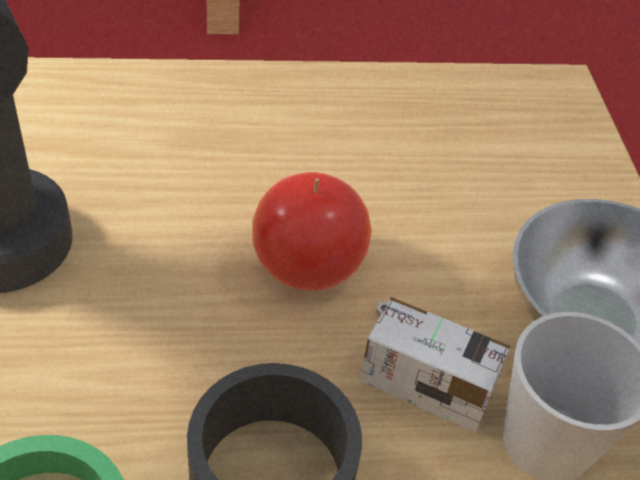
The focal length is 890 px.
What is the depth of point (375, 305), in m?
0.593
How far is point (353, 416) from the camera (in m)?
0.478
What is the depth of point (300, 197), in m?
0.555
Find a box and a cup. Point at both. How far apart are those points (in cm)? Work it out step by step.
Box: pixel (432, 363), depth ≈ 50.9 cm
Cup: pixel (577, 386), depth ≈ 52.8 cm
Difference in the image plane ≈ 9.0 cm
Depth difference = 52.8 - 50.9 = 1.9 cm
Distance = sqrt(difference in the image plane^2 + depth difference^2) = sqrt(9.0^2 + 1.9^2) = 9.2 cm
